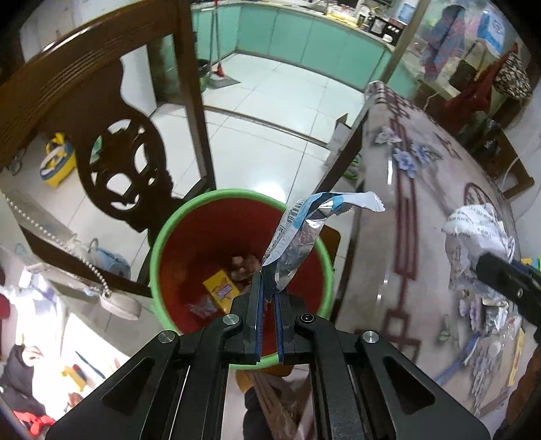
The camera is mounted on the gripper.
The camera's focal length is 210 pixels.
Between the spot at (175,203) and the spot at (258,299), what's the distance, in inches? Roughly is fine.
Straight line: 16 in.

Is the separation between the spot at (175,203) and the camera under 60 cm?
yes

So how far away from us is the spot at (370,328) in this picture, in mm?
Close to 174 mm.

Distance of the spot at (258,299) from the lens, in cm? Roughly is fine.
Approximately 9 cm.

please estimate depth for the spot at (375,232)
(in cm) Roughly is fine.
Maybe 24 cm.

